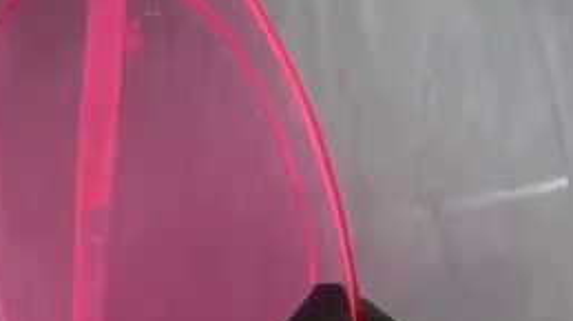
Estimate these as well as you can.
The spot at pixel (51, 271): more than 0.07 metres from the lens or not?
yep
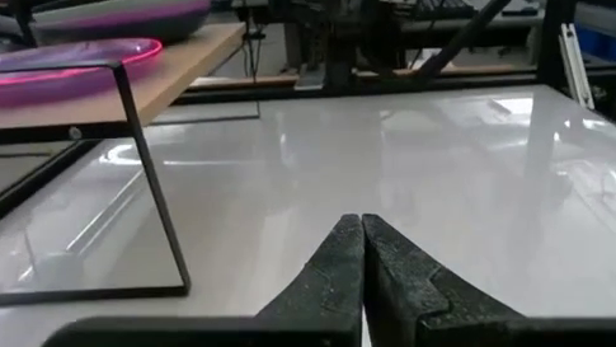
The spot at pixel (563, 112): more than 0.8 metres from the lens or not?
nope
